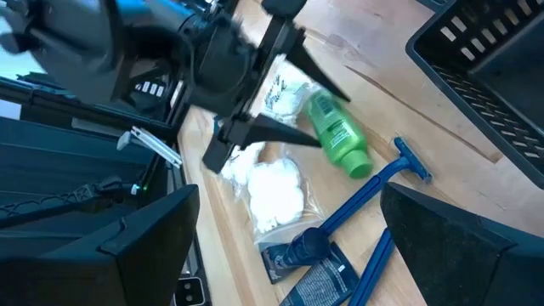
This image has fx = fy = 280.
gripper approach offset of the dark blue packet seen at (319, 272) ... 98 mm
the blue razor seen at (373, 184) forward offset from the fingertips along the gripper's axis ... 96 mm
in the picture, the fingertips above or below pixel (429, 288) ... above
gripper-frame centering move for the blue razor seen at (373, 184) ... 68 mm to the right, 43 mm down
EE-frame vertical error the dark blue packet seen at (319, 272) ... 132 mm down
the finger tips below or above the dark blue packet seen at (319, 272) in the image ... above
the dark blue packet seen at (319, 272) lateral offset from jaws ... 32 mm to the right
